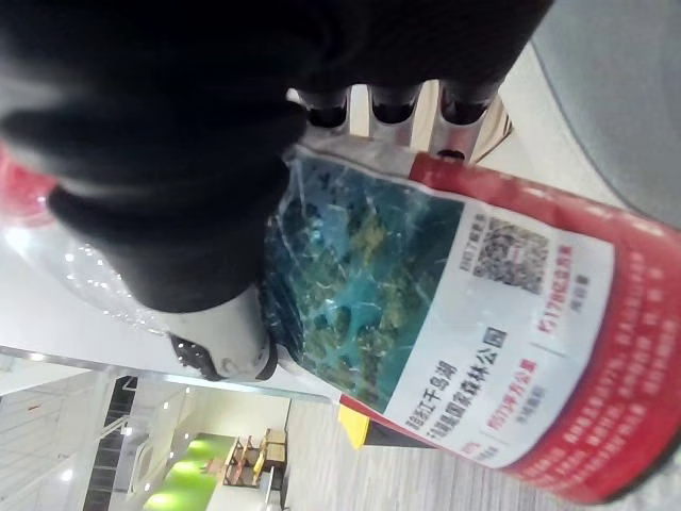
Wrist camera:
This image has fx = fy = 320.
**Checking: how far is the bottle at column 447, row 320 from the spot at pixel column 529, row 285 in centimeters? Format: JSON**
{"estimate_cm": 1.8}

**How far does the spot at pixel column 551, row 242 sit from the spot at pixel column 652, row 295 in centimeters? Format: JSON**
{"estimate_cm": 2.0}

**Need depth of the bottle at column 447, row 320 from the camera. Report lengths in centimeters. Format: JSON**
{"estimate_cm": 6.8}

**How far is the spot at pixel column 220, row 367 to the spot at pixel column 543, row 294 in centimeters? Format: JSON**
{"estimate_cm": 7.5}

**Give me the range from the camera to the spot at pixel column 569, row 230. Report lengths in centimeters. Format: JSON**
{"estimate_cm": 6.5}

